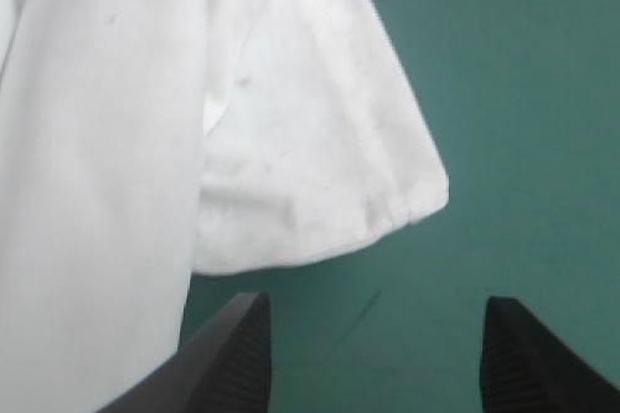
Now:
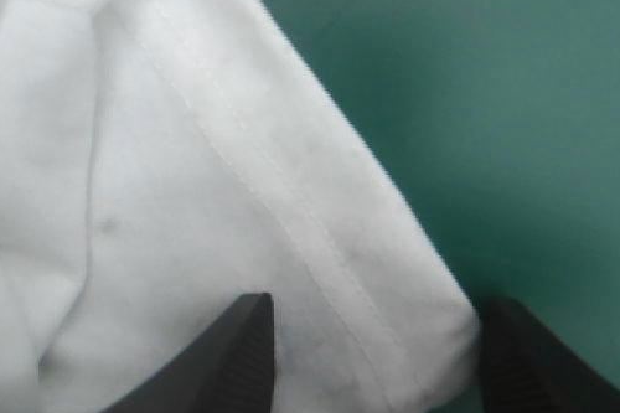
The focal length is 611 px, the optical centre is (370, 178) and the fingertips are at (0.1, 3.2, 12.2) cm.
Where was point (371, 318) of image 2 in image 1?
[384, 163]
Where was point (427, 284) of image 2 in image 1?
[419, 148]
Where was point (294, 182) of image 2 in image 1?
[356, 74]
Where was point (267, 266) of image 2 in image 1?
[330, 123]
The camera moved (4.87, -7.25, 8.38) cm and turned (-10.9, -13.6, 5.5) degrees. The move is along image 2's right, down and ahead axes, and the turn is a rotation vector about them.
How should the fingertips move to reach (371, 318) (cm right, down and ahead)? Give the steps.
Match in image 1: (384, 163)
Lens distortion: small
With the camera's turn undone = (384, 163) rotated by (10.9, 13.6, -5.5) degrees = (528, 33)
Shift in y = 33 − 318 = -285 px
Pixels from centre = 33 − 178 = -145 px
Depth = (focal length × move down − pixels from centre × move ahead) ÷ shift = (611 × (-7.25) − (-145) × 8.38) ÷ (-285) = (-4429.75 − (-1215.1)) ÷ (-285) = -3214.65 ÷ (-285) = 11.3 cm
Right of the camera = (x − centre x) × depth ÷ focal length = (371 − 370) × 11.3 ÷ 611 = 0.0 cm
Down from the camera = (y − centre y) × depth ÷ focal length = (318 − 178) × 11.3 ÷ 611 = 2.6 cm
Offset = (right, down, depth) − fingertips = (0.0, 2.6, 11.3) − (0.1, 3.2, 12.2) = (-0.1, -0.6, -0.9) cm
Would the fingertips close on that exact spot? yes
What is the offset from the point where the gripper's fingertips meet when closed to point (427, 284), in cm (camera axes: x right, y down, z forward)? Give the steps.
Match in image 1: (419, 148)
Lens distortion: small
With the camera's turn undone = (419, 148) rotated by (10.9, 13.6, -5.5) degrees = (565, 12)
Shift in y = 12 − 284 = -272 px
Pixels from centre = 12 − 178 = -166 px
Depth = (focal length × move down − pixels from centre × move ahead) ÷ shift = (611 × (-7.25) − (-166) × 8.38) ÷ (-272) = (-4429.75 − (-1391.08)) ÷ (-272) = -3038.67 ÷ (-272) = 11.2 cm
Right of the camera = (x − centre x) × depth ÷ focal length = (427 − 370) × 11.2 ÷ 611 = 1.0 cm
Down from the camera = (y − centre y) × depth ÷ focal length = (284 − 178) × 11.2 ÷ 611 = 1.9 cm
Offset = (right, down, depth) − fingertips = (1.0, 1.9, 11.2) − (0.1, 3.2, 12.2) = (0.9, -1.3, -1.0) cm
Would the fingertips close on that exact spot? maybe
